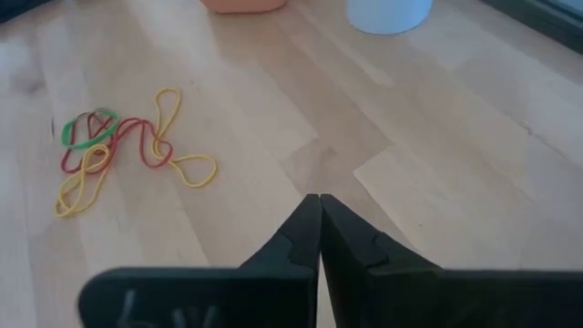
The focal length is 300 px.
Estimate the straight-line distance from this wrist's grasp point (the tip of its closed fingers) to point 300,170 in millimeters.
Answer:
155

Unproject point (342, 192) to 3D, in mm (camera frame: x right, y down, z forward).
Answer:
(44, 25, 247)

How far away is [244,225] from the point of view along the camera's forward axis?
24.8 centimetres

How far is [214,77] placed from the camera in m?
0.34

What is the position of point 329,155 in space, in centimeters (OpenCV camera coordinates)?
(3.5, -0.7, 26.6)

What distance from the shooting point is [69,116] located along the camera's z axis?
34.5 centimetres

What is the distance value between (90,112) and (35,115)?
0.08 meters

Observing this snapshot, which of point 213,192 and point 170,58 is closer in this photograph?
point 213,192

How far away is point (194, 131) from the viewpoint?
0.30 metres

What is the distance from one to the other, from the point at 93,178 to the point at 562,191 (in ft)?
1.34

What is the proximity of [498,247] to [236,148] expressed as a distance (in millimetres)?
228

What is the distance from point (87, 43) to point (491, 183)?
50.9 cm

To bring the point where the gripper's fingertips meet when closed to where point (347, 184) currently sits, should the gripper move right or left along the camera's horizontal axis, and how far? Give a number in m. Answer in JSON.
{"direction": "right", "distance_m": 0.038}

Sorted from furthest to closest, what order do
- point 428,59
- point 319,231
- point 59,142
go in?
point 59,142, point 428,59, point 319,231

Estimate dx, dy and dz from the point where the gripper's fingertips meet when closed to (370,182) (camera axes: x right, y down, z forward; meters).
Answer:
(0.057, -0.002, 0.139)

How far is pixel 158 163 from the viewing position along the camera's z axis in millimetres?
291

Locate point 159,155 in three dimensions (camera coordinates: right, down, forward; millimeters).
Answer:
(-130, -8, 296)

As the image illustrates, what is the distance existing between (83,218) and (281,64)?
0.25 metres

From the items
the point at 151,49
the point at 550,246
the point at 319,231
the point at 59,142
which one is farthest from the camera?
the point at 151,49

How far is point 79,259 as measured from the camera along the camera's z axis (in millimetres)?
257

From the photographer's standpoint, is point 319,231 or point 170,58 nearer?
point 319,231

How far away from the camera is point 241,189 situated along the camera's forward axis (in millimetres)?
264

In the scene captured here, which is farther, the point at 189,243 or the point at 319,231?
the point at 189,243

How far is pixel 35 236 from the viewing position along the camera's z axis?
10.82 inches

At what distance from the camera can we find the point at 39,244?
270 millimetres

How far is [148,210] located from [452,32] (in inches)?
13.97

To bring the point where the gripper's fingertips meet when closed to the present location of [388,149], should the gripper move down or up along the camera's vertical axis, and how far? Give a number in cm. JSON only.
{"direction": "up", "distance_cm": 3.0}
